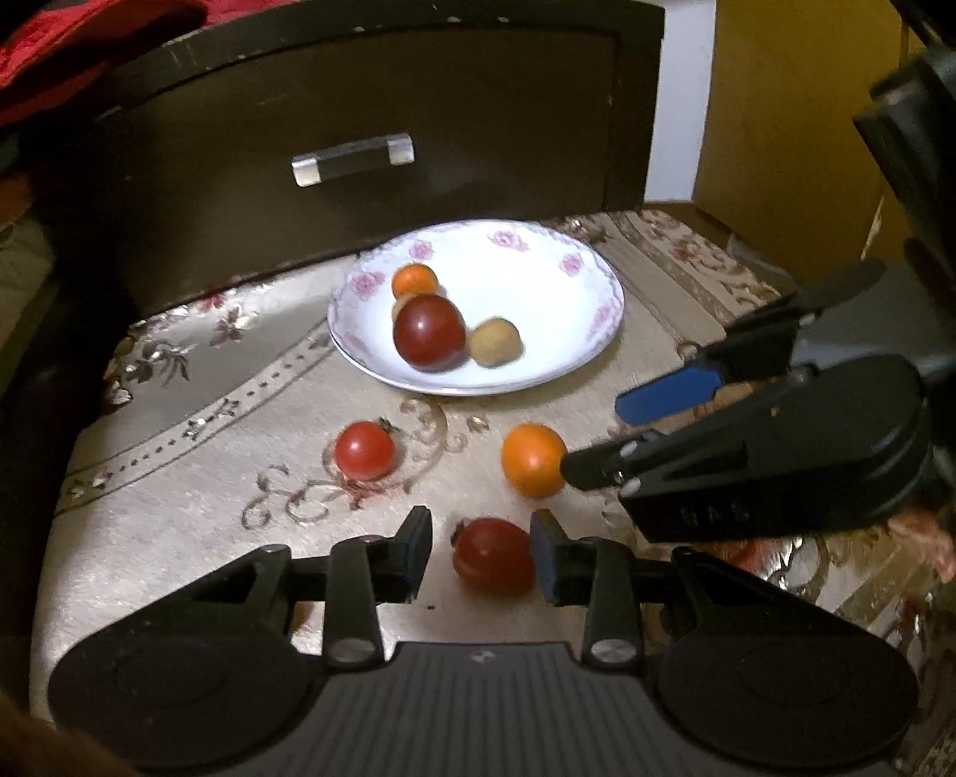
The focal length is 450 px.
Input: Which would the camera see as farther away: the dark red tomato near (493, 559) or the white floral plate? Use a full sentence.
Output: Depth comparison of the dark red tomato near (493, 559) and the white floral plate: the farther is the white floral plate.
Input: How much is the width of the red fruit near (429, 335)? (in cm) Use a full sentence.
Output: A grasp on the red fruit near (429, 335) requires a jaw opening of about 3.9 cm.
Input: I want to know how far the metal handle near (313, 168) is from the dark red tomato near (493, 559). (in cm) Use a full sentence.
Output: The metal handle near (313, 168) and the dark red tomato near (493, 559) are 28.1 cm apart.
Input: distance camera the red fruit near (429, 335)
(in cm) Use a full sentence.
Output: The estimated depth of the red fruit near (429, 335) from the camera is 22.5 cm.
